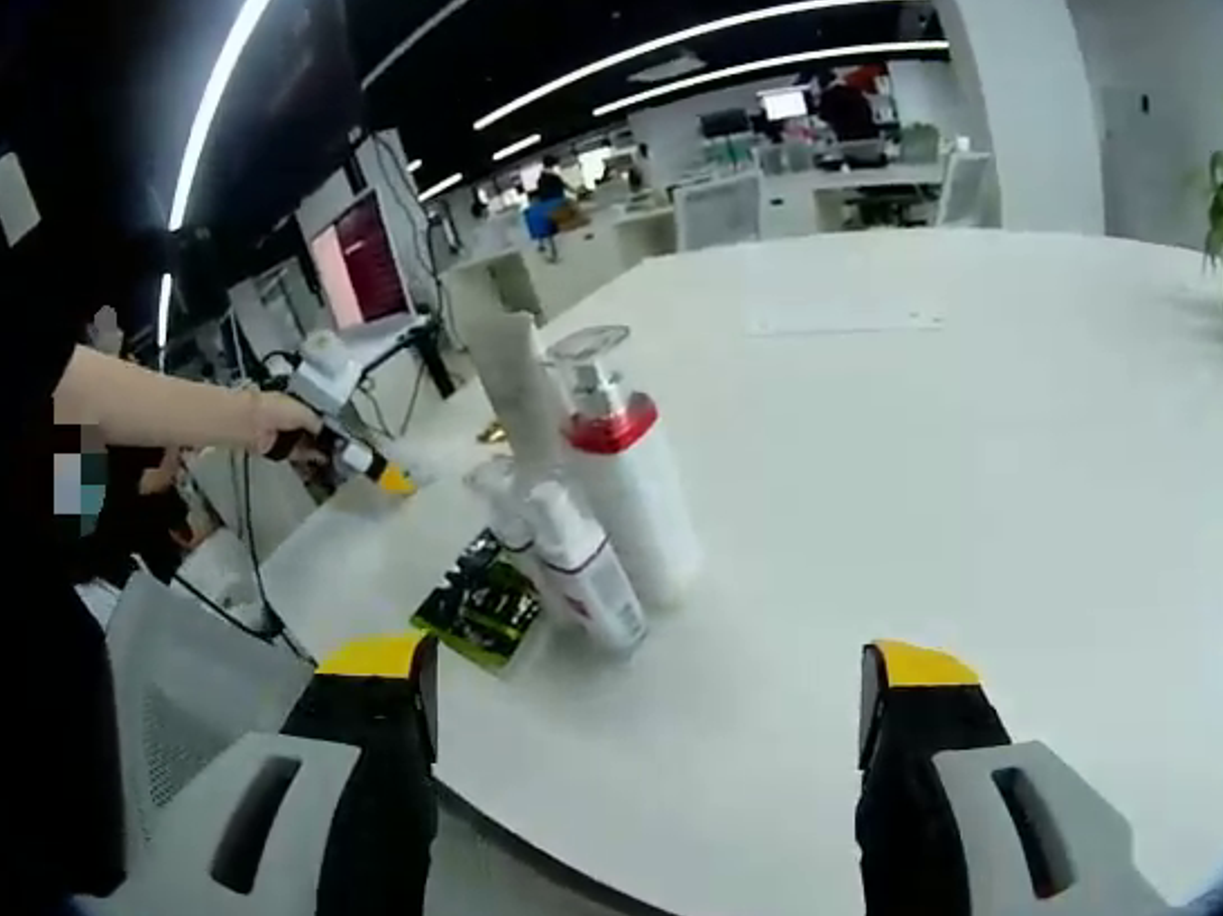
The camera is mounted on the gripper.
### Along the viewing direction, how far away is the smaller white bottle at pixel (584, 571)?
about 21.4 centimeters

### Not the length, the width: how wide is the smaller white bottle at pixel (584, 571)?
about 3.3 centimeters

